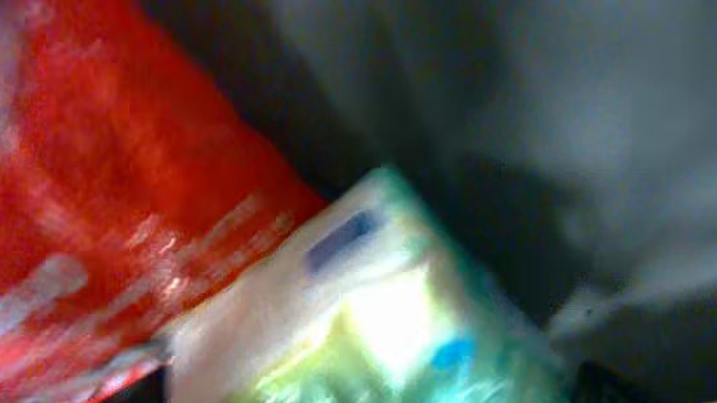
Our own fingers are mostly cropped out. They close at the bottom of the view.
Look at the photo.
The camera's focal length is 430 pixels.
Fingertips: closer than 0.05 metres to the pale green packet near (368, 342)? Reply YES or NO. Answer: YES
